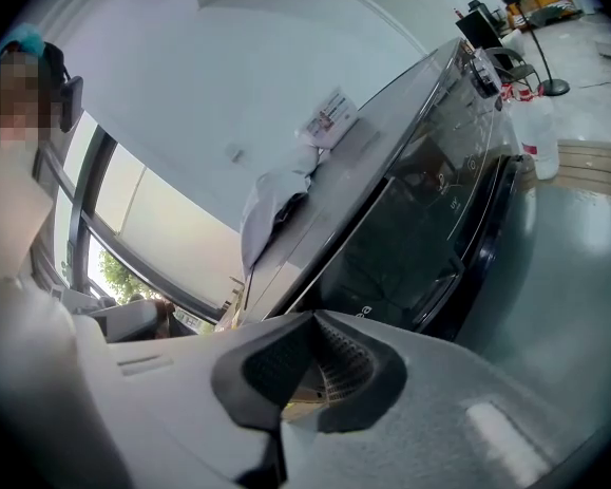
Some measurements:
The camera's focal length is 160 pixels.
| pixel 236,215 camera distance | 0.905 m |
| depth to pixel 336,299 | 0.115 m |
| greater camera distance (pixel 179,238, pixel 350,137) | pixel 179,238 |
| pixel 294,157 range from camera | 0.337 m |
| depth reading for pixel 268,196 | 0.269 m |
